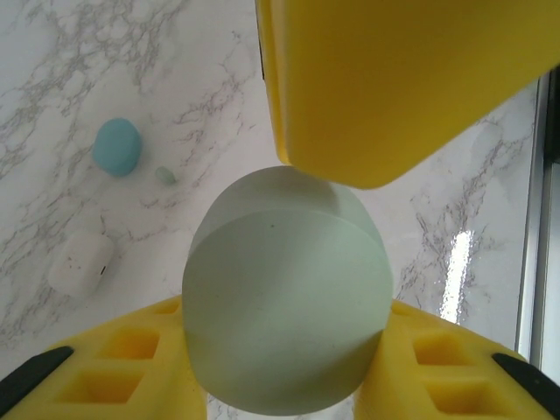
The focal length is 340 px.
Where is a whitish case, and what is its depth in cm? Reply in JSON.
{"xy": [80, 260], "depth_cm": 30.5}
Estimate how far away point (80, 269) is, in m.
0.302
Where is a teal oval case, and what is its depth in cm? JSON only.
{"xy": [116, 145], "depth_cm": 34.3}
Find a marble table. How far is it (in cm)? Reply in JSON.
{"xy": [88, 52], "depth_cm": 42.4}
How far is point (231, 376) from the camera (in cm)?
6.8
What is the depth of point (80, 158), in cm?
36.8
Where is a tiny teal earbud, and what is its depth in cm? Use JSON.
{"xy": [164, 175], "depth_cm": 34.3}
